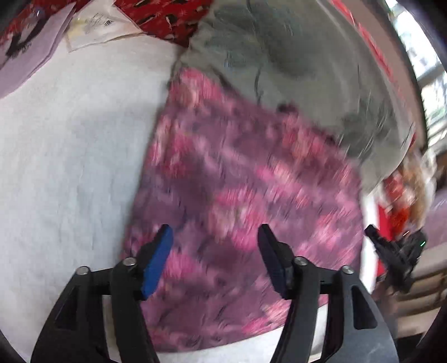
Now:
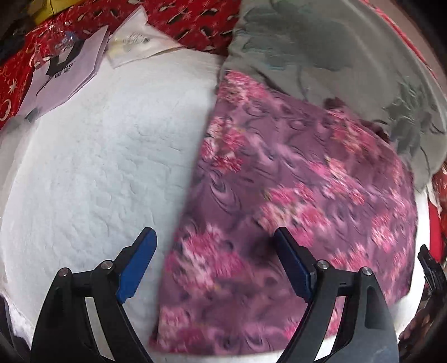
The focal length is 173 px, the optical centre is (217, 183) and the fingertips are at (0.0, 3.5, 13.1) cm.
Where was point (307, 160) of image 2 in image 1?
[252, 164]
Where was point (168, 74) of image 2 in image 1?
[123, 63]
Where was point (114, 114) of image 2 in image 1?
[65, 105]
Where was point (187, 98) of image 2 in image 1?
[139, 92]
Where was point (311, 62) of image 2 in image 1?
[272, 66]
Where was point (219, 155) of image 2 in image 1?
[165, 158]
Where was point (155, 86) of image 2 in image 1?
[108, 75]
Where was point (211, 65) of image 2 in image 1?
[167, 57]
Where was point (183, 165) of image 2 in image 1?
[130, 166]
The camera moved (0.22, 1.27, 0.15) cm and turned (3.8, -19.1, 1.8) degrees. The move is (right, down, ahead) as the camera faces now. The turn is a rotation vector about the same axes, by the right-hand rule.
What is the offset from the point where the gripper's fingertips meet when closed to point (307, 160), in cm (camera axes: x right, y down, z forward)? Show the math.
In image 1: (252, 164)
Lens distortion: too large to triangulate
Depth by eye: about 14.7 cm
Right of the camera: about 8.6 cm
Down from the camera: about -2.2 cm
From the fingertips = (right, down, depth) - fingertips = (8.6, -2.2, 14.7) - (0.0, 3.5, 13.1) = (8.6, -5.7, 1.6) cm
Between the fingers? no
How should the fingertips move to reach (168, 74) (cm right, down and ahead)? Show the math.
In image 1: (123, 63)
Lens distortion: too large to triangulate
Depth by eye: about 21.3 cm
Right of the camera: about -7.3 cm
Down from the camera: about -16.4 cm
From the fingertips = (right, down, depth) - fingertips = (-7.3, -16.4, 21.3) - (0.0, 3.5, 13.1) = (-7.3, -19.9, 8.2) cm
Between the fingers? no
